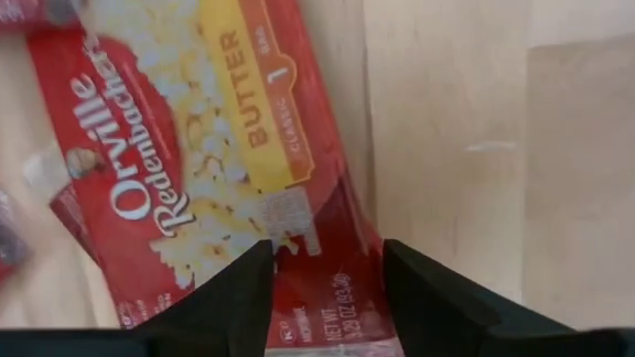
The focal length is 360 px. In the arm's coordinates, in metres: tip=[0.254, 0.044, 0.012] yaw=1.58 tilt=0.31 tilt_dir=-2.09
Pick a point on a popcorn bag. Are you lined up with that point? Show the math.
Popcorn bag: pixel (194, 169)
Spot straight below the gripper: (332, 252)
Error right in the picture ≈ -0.043 m
Error up in the picture ≈ 0.024 m
Picture right, in the arm's axes = (cos(yaw), sin(yaw)) = (cos(1.58), sin(1.58)) = (-0.009, 1.000)
Picture up, in the arm's axes = (-sin(yaw), cos(yaw)) = (-1.000, -0.009)
Move = error right × picture right + error up × picture up = -0.043 × (-0.009, 1.000) + 0.024 × (-1.000, -0.009) = (-0.024, -0.043) m
Goal = tip + move = (0.254, 0.044) + (-0.024, -0.043) = (0.230, 0.001) m
Distance to move = √((-0.024)² + (-0.043)²) = 0.049 m
Lined up (within 0.02 m)? 0.049 ≥ 0.02, so no
